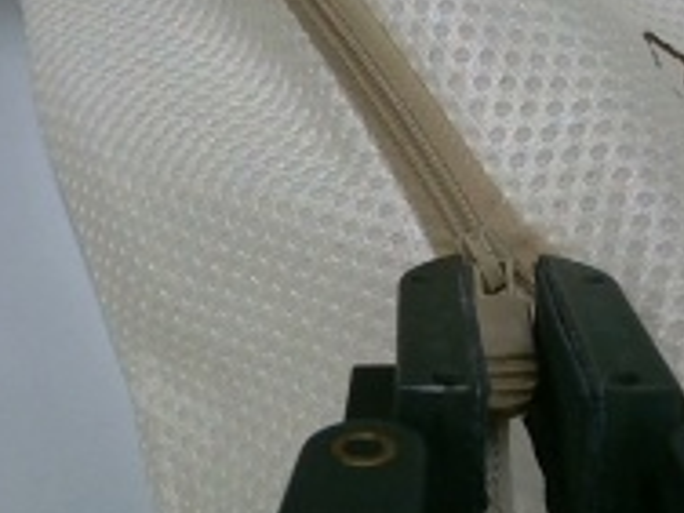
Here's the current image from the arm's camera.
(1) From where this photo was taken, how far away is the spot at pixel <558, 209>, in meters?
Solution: 0.118 meters
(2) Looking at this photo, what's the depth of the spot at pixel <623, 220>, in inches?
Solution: 4.5 inches
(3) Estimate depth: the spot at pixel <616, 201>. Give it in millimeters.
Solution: 116 millimeters
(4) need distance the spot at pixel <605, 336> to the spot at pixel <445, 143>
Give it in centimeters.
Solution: 5.2 centimeters
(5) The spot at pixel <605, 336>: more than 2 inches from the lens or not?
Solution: yep
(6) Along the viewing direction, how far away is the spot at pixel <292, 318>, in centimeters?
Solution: 13.1 centimeters
